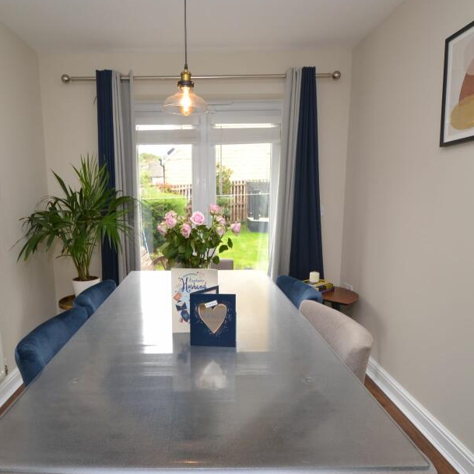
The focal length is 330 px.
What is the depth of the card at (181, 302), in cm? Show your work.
Endpoints: (189, 268), (189, 332)
Physical size: about 25.4 cm
Size in the image = 332 - 268 = 64 px
Distance from the camera = focal length * physical size / size in the image = 330 * 25.4 / 64 = 131.0 cm
